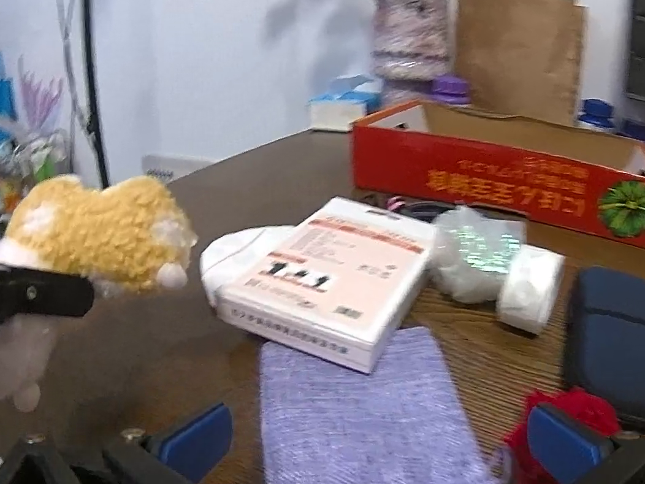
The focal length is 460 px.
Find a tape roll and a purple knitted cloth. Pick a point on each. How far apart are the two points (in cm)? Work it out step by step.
Tape roll: at (528, 294), depth: about 25.0 cm
Purple knitted cloth: at (378, 452), depth: about 19.1 cm
Gap in the image plane: about 10.9 cm
Depth gap = 25.0 - 19.1 = 5.9 cm
Total distance = sqrt(gap in the image plane^2 + depth gap^2) = sqrt(10.9^2 + 5.9^2) = 12.4 cm
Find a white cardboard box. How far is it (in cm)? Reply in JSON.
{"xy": [341, 283], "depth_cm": 26.8}
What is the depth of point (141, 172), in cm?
130.5
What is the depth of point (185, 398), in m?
0.222
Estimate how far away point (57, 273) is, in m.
0.146
